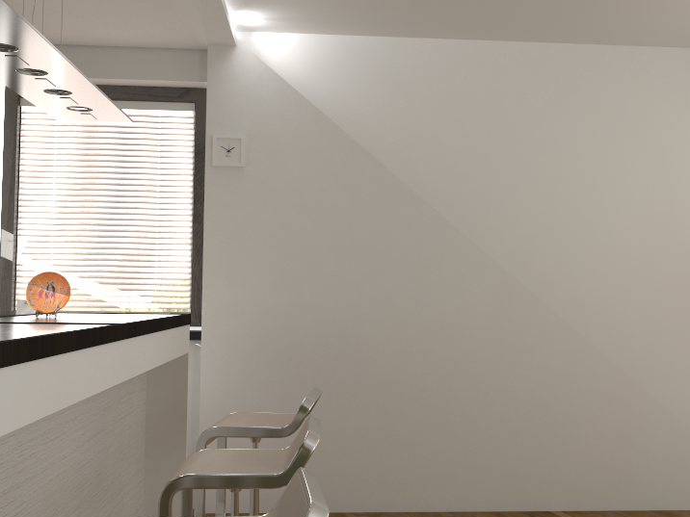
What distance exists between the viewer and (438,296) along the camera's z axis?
16.2 feet

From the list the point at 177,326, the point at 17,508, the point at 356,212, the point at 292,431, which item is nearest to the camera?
the point at 17,508

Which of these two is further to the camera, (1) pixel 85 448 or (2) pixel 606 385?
(2) pixel 606 385

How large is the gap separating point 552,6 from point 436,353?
2012 millimetres

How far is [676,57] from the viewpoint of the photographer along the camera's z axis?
5.05 m

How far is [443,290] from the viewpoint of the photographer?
4940 mm

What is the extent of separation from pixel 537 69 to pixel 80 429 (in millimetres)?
3304

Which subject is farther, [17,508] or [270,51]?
[270,51]

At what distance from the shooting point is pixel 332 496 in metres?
4.87

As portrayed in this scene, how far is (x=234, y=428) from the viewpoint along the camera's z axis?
3215 millimetres

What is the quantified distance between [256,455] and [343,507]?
2389 millimetres

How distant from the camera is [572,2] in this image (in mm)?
4329

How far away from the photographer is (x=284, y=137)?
195 inches

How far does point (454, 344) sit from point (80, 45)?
2.78m

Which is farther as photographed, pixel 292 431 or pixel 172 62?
pixel 172 62

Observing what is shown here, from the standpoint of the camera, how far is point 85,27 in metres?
4.69

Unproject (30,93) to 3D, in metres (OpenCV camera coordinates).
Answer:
(-1.19, -0.62, 3.30)

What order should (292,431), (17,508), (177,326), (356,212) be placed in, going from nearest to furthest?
(17,508) < (292,431) < (177,326) < (356,212)

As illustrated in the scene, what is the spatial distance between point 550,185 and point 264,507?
249 cm

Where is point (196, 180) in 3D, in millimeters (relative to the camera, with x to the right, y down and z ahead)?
(-893, -469, 5188)

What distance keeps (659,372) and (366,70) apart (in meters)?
2.47

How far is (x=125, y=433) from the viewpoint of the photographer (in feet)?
12.7

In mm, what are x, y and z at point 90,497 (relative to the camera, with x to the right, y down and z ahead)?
(-966, 907, 3290)
